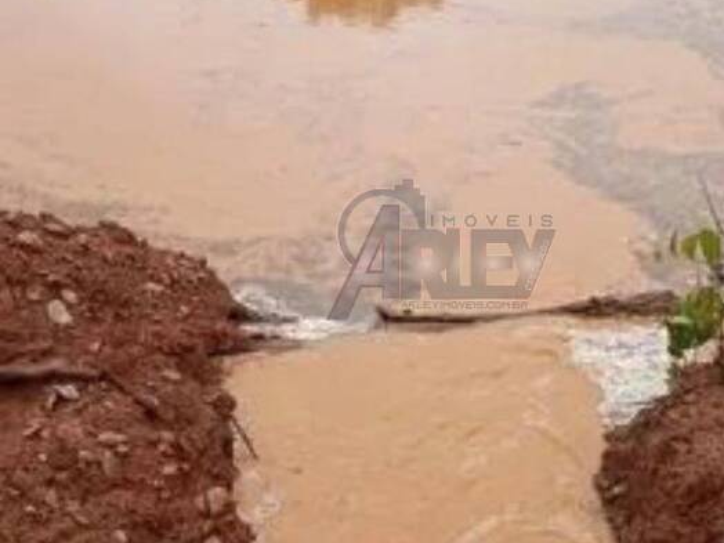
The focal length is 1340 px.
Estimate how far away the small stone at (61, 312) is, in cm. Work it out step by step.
Endpoints: (51, 300), (66, 325)
Real span ≈ 11.5 cm
Span in pixels = √((66 − 51)² + (325 − 300)²) = 29 px
Depth = focal length × real span ÷ span in pixels = 1340 × 11.5 ÷ 29 = 531.4 cm
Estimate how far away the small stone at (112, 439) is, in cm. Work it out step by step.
Endpoints: (97, 436), (127, 441)
Real span ≈ 10.4 cm
Span in pixels = √((127 − 97)² + (441 − 436)²) = 30 px
Depth = focal length × real span ÷ span in pixels = 1340 × 10.4 ÷ 30 = 464.5 cm
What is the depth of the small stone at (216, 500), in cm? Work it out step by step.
Endpoints: (218, 485), (218, 514)
Real span ≈ 9.9 cm
Span in pixels = 514 − 485 = 29 px
Depth = focal length × real span ÷ span in pixels = 1340 × 9.9 ÷ 29 = 457.4 cm
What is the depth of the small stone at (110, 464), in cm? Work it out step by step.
Endpoints: (109, 449), (112, 479)
Real span ≈ 10.0 cm
Span in pixels = √((112 − 109)² + (479 − 449)²) = 30 px
Depth = focal length × real span ÷ span in pixels = 1340 × 10.0 ÷ 30 = 446.7 cm
